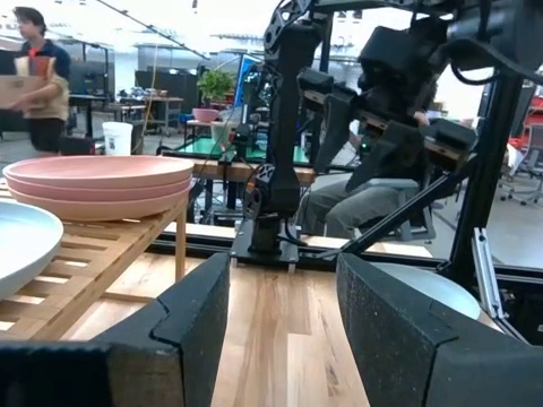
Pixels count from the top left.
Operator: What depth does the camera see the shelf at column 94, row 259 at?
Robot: 27.8 centimeters
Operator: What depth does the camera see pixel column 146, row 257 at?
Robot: 67.8 centimeters
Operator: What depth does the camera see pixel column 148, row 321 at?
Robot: 6.3 centimeters
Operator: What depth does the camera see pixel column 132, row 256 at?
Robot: 31.6 centimeters
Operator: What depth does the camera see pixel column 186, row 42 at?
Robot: 465.7 centimeters
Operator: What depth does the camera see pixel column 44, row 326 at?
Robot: 19.9 centimeters
